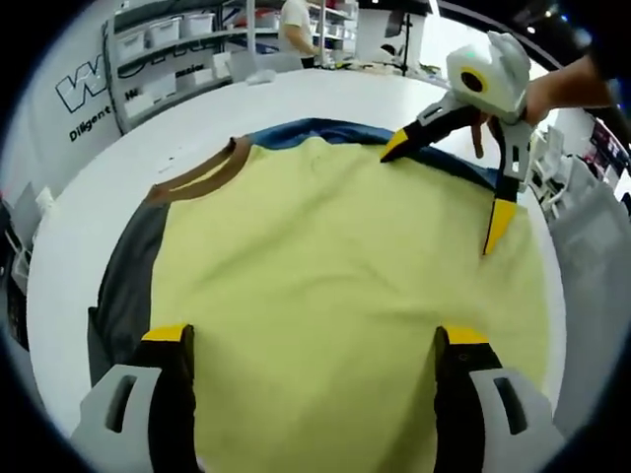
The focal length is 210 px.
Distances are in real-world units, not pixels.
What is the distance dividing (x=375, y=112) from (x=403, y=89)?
1.823ft

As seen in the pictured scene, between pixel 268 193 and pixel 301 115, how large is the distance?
0.244m

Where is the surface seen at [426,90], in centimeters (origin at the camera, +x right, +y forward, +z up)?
(58.8, 83.3, 80.3)

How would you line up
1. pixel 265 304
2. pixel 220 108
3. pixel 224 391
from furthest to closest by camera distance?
pixel 220 108, pixel 265 304, pixel 224 391

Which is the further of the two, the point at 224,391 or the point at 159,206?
the point at 159,206

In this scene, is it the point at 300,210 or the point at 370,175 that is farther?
the point at 370,175

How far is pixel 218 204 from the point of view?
173mm

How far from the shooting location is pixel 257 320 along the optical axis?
0.373ft

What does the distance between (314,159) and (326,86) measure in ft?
1.820

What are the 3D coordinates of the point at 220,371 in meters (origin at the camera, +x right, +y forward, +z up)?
(-0.056, 0.090, -0.077)

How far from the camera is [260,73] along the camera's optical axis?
2.245 ft

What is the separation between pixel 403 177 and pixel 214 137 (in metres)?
0.297

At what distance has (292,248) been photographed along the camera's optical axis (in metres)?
0.148

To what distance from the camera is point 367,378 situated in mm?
94

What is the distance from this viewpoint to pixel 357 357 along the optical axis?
0.102 meters

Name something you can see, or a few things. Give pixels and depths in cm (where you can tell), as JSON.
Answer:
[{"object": "garment", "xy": [325, 256], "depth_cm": 14.5}, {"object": "white bench", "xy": [128, 158]}]

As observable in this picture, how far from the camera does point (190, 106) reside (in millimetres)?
509

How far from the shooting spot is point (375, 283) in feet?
0.435
